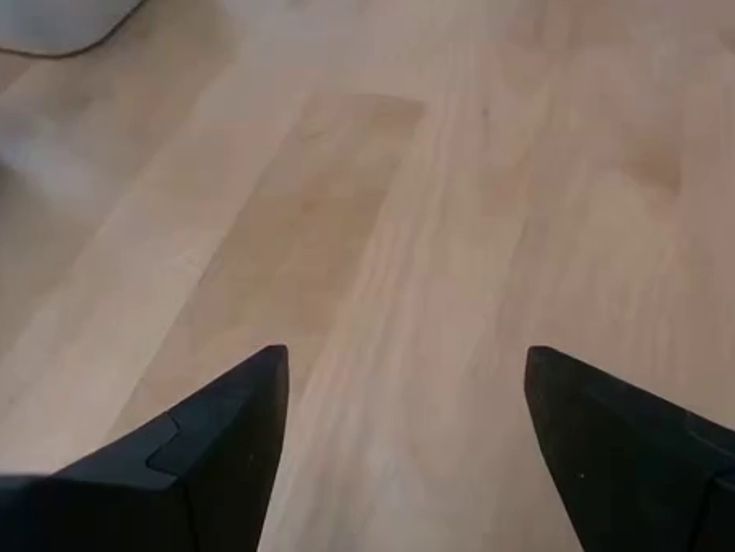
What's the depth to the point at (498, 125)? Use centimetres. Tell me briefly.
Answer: The point at (498, 125) appears at a camera distance of 19.9 centimetres.
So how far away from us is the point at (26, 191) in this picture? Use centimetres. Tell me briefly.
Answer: From where the picture was taken, the point at (26, 191) is about 19.7 centimetres away.
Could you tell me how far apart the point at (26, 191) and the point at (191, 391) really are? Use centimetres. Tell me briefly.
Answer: A string stretched from the point at (26, 191) to the point at (191, 391) would measure 11.6 centimetres.
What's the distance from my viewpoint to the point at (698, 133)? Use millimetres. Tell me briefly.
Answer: The depth of the point at (698, 133) is 188 millimetres.
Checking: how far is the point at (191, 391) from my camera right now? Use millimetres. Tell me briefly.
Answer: The depth of the point at (191, 391) is 146 millimetres.
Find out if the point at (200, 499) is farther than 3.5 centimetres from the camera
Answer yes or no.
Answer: Yes
